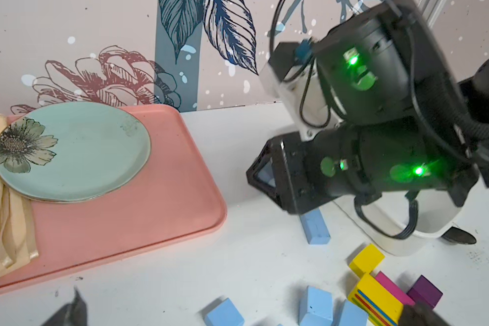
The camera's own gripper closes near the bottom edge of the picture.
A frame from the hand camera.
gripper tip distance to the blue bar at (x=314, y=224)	39.5 cm
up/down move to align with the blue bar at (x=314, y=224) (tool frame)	23.8 cm down
